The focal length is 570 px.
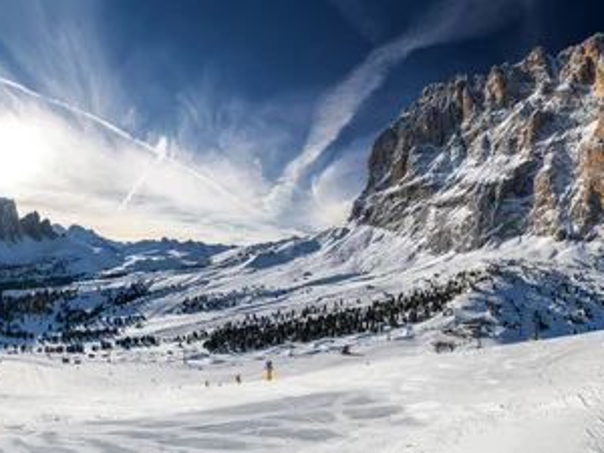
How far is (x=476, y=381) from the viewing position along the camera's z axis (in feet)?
81.0

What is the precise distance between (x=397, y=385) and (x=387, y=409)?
13.6ft

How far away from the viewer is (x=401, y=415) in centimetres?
2164

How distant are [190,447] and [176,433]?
2182 mm

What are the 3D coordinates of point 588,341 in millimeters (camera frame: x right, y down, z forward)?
(13547, 5454, 28603)

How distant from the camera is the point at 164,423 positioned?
25.3 metres

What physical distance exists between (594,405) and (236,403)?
16.7 meters

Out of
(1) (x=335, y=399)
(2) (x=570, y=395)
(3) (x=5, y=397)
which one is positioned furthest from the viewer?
(3) (x=5, y=397)

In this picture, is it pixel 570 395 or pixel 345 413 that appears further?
pixel 345 413

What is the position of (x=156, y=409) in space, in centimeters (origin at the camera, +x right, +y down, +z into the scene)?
(-768, 951, 2921)

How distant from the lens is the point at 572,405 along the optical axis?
16.5 metres

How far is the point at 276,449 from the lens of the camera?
20.4 metres

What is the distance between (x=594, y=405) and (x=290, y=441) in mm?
10274

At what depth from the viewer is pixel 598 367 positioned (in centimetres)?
2076

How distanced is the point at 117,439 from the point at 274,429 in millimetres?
6771

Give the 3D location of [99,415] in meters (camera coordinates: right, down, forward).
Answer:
(-10.86, 10.07, 29.65)

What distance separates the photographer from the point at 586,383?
18693 millimetres

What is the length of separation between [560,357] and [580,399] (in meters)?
9.53

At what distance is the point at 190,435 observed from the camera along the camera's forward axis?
2299 cm

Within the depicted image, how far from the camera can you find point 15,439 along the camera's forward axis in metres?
24.6

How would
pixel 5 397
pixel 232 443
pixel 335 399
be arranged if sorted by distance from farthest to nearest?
pixel 5 397 → pixel 335 399 → pixel 232 443

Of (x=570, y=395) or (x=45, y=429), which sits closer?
(x=570, y=395)
